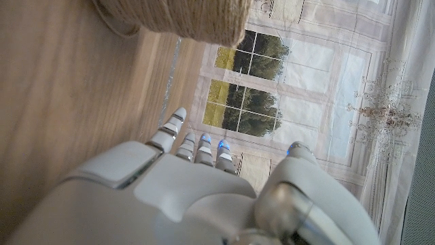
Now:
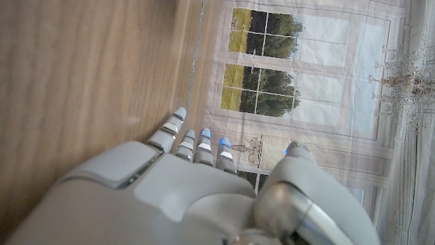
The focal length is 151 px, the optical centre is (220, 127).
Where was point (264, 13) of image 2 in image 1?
[253, 32]
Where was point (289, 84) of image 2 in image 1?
[272, 105]
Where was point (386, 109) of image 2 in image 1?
[361, 138]
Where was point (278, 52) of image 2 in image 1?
[263, 73]
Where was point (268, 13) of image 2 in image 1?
[256, 33]
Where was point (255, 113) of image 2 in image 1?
[237, 131]
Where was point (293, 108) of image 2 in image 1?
[275, 129]
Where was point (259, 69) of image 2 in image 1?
[244, 88]
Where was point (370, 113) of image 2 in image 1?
[347, 140]
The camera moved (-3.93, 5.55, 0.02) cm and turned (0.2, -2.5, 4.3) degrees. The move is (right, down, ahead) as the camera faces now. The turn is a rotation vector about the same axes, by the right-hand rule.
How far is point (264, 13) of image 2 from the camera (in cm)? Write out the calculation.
In image 1: (253, 32)
Lens distortion: small, but non-square pixels can throw off triangulation
Depth ≈ 54.0 cm
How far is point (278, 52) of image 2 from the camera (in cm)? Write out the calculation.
In image 1: (263, 73)
Lens distortion: small, but non-square pixels can throw off triangulation
Depth ≈ 53.5 cm
